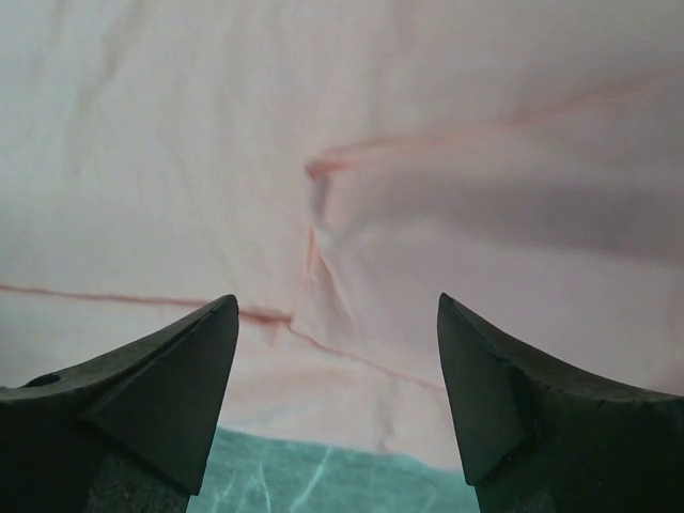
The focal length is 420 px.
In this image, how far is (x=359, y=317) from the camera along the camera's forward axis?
23.5 cm

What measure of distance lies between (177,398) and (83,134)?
0.190m

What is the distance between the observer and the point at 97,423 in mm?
68

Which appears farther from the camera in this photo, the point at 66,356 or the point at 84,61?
the point at 66,356

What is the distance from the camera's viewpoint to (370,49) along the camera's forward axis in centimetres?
18.3

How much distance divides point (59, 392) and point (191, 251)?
0.181 meters

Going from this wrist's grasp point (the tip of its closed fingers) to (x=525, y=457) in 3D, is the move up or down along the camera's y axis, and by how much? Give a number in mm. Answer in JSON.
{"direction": "down", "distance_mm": 17}

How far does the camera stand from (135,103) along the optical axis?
212 mm

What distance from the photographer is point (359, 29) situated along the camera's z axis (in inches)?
7.11

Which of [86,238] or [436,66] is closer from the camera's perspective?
[436,66]

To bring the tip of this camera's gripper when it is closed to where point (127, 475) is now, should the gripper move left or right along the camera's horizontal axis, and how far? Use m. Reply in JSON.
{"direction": "left", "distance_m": 0.036}

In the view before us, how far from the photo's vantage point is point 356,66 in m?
0.186

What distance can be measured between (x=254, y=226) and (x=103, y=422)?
162 millimetres

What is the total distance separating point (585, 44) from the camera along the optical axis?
6.59 inches

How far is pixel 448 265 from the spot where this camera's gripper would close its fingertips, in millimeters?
85

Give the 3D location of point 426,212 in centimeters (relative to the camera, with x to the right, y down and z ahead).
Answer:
(3.7, -2.1, 20.5)

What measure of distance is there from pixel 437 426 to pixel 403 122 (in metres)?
0.178

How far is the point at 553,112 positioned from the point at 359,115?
8.4 cm

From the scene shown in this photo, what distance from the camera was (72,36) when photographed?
20.5cm

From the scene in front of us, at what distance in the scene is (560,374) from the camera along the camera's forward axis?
0.079m

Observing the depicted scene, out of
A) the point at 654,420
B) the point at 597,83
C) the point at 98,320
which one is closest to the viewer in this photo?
the point at 654,420

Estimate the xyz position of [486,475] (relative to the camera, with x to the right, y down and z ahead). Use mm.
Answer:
(31, 49, 93)

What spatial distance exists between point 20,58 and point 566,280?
298mm

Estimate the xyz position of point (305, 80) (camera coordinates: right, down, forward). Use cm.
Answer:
(-2.1, -8.0, 19.3)

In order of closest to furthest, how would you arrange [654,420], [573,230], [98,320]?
[654,420] → [573,230] → [98,320]

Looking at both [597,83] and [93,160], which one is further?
[93,160]

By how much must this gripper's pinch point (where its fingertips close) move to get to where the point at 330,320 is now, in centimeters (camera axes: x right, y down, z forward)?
(-0.6, 1.9, 8.9)
